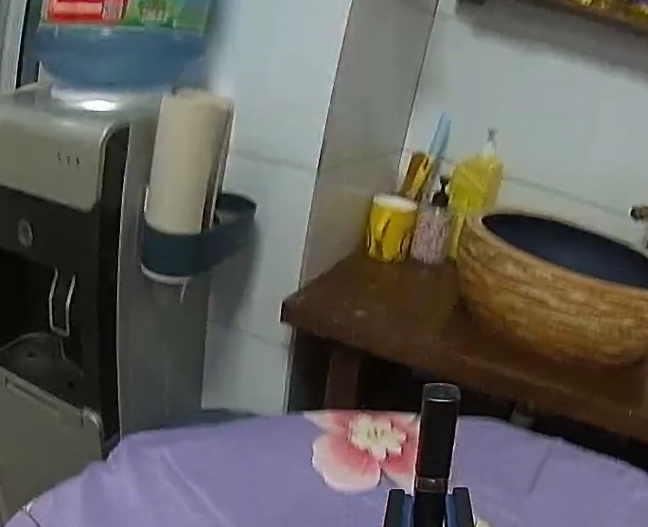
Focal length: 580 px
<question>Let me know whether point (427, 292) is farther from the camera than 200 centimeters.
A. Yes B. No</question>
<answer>B</answer>
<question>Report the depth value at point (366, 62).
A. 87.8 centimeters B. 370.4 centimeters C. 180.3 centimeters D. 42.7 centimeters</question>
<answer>A</answer>
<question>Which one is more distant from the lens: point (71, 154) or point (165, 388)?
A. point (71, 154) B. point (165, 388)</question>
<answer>B</answer>
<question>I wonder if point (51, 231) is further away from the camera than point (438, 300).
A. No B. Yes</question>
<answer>A</answer>
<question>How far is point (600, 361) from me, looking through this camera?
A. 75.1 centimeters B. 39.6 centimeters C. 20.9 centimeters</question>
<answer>A</answer>
